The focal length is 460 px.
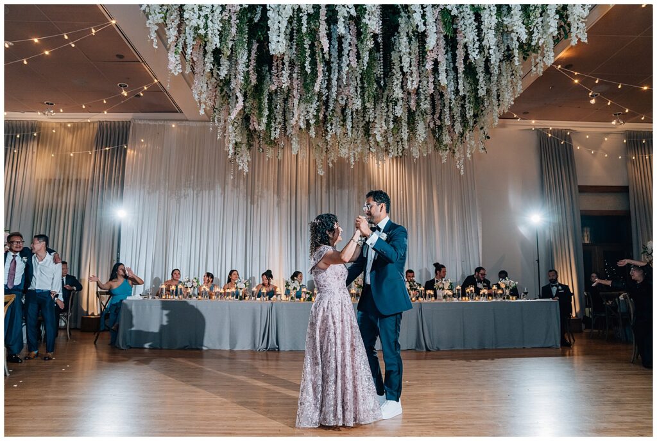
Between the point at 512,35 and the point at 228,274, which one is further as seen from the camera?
the point at 228,274

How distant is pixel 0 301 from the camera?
2900 mm

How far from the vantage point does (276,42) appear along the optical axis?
3629 mm

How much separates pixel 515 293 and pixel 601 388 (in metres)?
4.14

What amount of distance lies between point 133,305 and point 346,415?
176 inches

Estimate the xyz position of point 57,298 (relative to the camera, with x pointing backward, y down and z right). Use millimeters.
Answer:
(-6145, 1030, -3596)

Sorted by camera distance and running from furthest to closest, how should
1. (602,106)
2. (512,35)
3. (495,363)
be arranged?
(602,106) → (495,363) → (512,35)

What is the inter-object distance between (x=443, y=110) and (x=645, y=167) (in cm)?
781

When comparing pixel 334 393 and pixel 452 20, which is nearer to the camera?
pixel 334 393

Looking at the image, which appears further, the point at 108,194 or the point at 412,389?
the point at 108,194

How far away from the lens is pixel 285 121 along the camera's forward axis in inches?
217

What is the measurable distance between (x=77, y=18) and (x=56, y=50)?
122cm

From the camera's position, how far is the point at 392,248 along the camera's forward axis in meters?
3.27

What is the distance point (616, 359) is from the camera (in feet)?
18.8

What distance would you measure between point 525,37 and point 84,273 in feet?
29.3

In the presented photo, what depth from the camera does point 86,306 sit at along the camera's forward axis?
927 centimetres

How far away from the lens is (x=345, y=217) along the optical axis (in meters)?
9.81

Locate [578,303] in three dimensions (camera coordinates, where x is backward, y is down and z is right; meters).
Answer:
(-9.66, 1.74, 5.21)

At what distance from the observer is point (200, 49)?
13.4ft

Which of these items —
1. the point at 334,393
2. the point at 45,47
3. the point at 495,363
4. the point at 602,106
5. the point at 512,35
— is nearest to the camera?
the point at 334,393

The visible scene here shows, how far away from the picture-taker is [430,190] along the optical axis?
10.1 metres

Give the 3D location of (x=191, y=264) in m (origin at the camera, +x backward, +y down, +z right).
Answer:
(-9.41, 0.90, -2.78)

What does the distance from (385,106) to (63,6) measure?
438 centimetres
